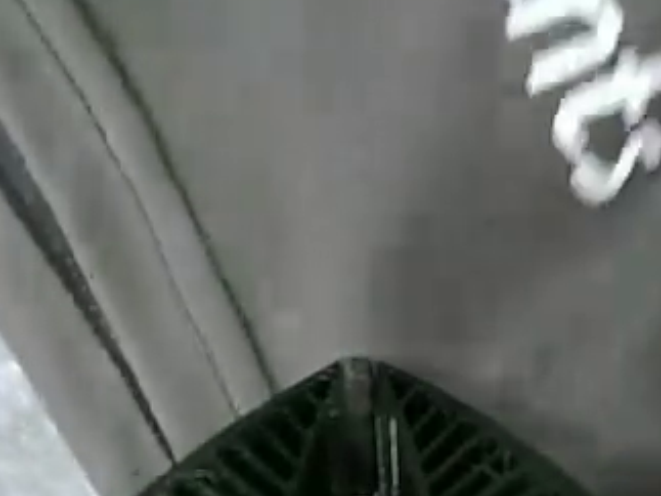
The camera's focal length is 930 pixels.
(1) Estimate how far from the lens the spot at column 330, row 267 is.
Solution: 5.4 in
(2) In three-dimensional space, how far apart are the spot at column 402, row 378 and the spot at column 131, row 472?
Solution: 1.9 in
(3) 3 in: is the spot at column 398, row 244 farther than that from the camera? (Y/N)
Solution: Y
